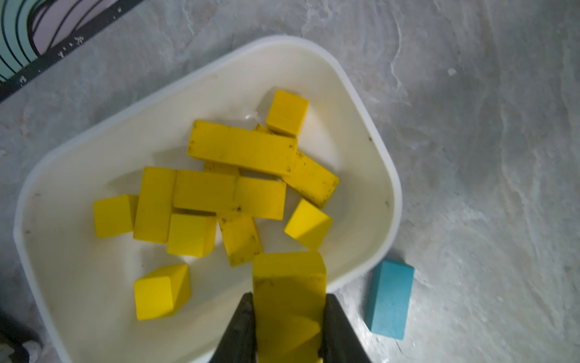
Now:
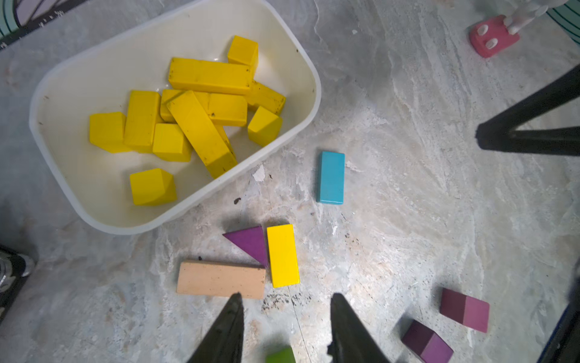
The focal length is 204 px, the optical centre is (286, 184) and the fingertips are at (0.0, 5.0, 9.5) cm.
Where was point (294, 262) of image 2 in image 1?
out of view
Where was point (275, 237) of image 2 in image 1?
out of view
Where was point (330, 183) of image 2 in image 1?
[388, 309]
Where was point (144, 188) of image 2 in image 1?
[147, 303]
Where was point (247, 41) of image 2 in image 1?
[294, 98]
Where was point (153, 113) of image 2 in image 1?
[169, 199]
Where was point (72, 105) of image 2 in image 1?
[72, 193]
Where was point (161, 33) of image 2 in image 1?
[178, 100]
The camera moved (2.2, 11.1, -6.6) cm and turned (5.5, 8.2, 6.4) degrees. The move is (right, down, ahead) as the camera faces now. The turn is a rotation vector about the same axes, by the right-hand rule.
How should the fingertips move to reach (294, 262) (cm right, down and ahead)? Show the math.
Same point in image 1: out of view, so can't triangulate
Depth ≈ 22.5 cm
Right of the camera ≈ 0.9 cm
Down from the camera ≈ 8.0 cm
From the fingertips = (right, down, depth) - fingertips = (0.9, 8.0, 22.5) - (0.0, 5.0, 9.5) = (0.9, 3.0, 13.0) cm
Between the fingers? no
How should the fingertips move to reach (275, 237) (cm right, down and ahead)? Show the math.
Same point in image 1: out of view, so can't triangulate
Depth ≈ 22.7 cm
Right of the camera ≈ -1.2 cm
Down from the camera ≈ 5.4 cm
From the fingertips = (right, down, depth) - fingertips = (-1.2, 5.4, 22.7) - (0.0, 5.0, 9.5) = (-1.2, 0.4, 13.2) cm
Between the fingers? no
